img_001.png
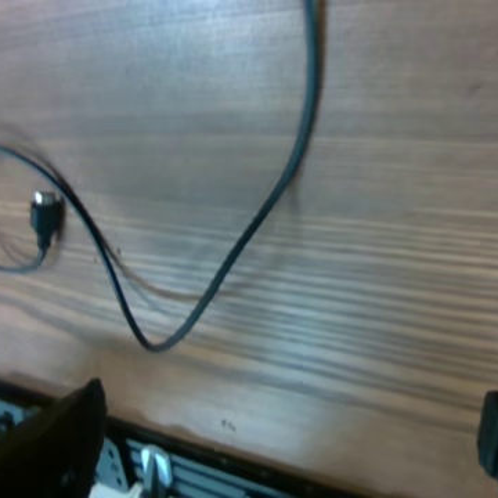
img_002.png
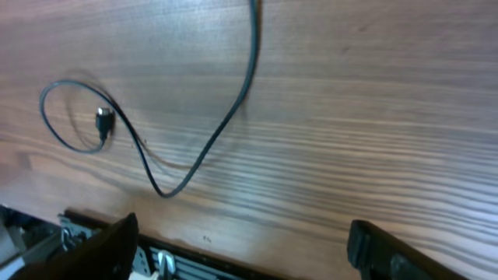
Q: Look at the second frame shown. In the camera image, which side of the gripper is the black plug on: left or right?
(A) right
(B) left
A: (B)
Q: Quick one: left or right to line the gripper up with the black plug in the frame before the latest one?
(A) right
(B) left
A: (B)
